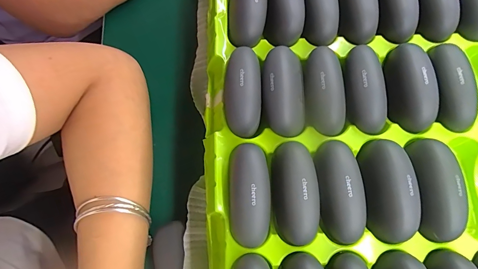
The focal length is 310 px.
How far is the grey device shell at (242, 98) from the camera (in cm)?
22.2
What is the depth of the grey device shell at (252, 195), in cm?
20.3
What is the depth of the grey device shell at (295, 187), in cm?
20.3
